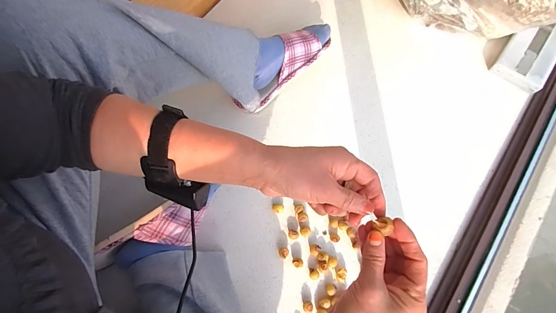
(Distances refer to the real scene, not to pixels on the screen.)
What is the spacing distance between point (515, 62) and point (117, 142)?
0.796 meters

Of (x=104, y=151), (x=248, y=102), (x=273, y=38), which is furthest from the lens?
(x=273, y=38)

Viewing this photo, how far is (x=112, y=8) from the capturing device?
381 mm

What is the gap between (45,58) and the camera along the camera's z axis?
33.5cm

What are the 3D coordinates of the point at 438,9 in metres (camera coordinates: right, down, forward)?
(0.368, -0.337, 0.691)

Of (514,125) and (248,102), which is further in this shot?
(514,125)

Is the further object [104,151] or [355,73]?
[355,73]

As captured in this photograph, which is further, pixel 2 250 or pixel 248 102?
pixel 248 102

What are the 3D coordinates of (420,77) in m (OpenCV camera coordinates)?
(0.336, -0.187, 0.710)

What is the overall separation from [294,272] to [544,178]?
0.553 metres

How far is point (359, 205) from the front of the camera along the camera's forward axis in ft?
0.991

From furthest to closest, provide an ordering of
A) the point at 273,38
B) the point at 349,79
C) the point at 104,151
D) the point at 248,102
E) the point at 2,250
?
the point at 349,79 → the point at 273,38 → the point at 248,102 → the point at 104,151 → the point at 2,250

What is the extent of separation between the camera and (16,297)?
0.640 feet

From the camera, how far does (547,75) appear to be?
646mm

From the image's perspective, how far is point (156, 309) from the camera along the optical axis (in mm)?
454

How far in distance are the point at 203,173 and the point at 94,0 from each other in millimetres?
263

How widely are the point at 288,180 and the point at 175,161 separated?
0.374 ft

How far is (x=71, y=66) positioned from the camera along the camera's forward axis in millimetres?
359

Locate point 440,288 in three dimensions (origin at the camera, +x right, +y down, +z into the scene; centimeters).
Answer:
(28.9, 23.3, 53.3)

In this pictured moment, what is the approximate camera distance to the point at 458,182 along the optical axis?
0.625m

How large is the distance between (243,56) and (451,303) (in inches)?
22.42

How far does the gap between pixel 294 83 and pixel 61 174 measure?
45.6 centimetres

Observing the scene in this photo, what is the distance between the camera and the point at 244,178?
0.986 ft
